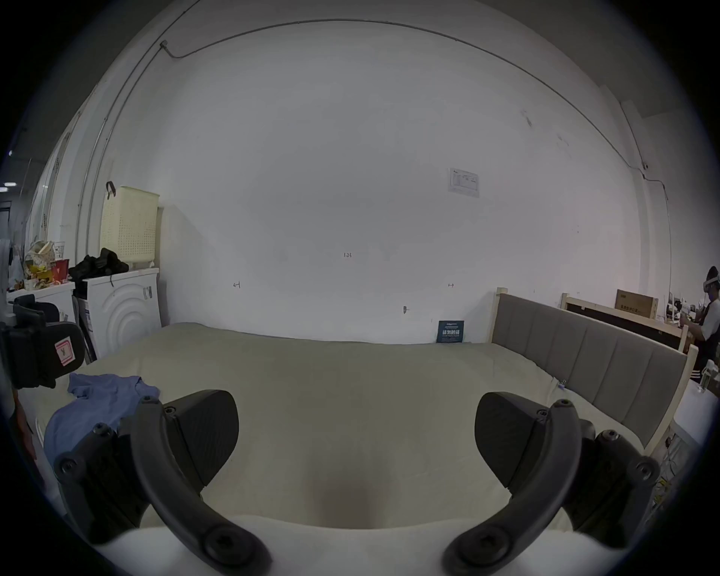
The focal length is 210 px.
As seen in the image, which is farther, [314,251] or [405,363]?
[314,251]

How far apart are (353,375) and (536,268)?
143.8 cm

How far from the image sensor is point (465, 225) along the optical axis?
3.721ft

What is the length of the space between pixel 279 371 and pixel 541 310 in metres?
1.181

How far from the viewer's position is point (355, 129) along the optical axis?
40.47 inches

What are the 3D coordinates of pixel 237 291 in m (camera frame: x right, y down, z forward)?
(-0.720, 0.018, 1.123)

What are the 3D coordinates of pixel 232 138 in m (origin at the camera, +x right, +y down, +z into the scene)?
(-0.824, -0.969, 0.991)

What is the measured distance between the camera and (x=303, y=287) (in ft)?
3.732

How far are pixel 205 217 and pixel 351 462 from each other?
56.33 inches

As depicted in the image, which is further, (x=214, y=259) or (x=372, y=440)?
(x=214, y=259)

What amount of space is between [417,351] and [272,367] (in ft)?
2.277

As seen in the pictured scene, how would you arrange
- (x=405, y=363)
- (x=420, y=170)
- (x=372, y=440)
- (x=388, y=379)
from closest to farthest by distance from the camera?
(x=372, y=440)
(x=388, y=379)
(x=405, y=363)
(x=420, y=170)

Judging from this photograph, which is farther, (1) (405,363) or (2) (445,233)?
(2) (445,233)

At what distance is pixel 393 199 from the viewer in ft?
3.603

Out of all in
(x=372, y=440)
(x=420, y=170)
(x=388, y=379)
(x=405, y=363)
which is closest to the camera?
(x=372, y=440)

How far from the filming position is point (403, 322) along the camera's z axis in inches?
46.79

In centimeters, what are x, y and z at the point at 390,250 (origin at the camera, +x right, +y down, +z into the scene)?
(16.2, -20.7, 113.4)

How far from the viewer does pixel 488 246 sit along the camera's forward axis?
1.157 metres

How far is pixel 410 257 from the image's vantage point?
1.145m

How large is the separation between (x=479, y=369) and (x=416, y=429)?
1.611ft

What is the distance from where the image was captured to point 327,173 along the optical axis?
3.489ft

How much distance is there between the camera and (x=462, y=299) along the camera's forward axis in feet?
3.908

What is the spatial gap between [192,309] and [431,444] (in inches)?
58.27
